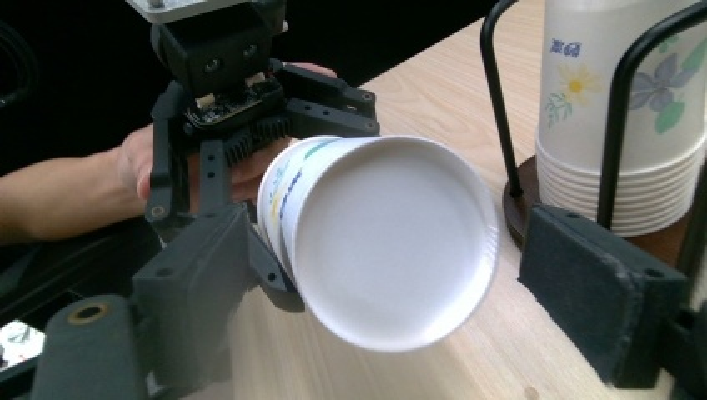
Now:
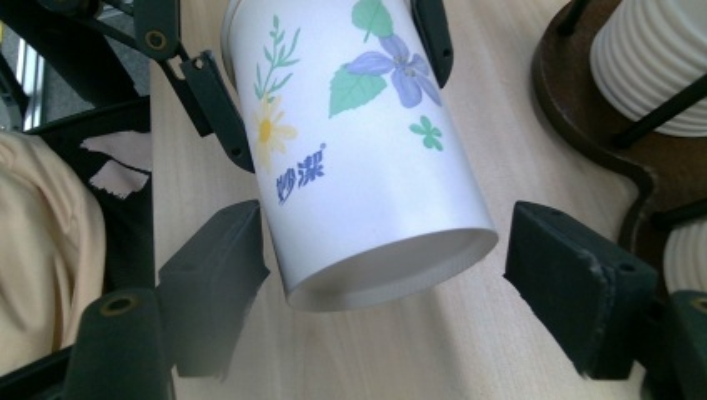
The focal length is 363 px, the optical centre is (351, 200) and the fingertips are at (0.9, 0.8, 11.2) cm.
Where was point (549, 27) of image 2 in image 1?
[505, 189]
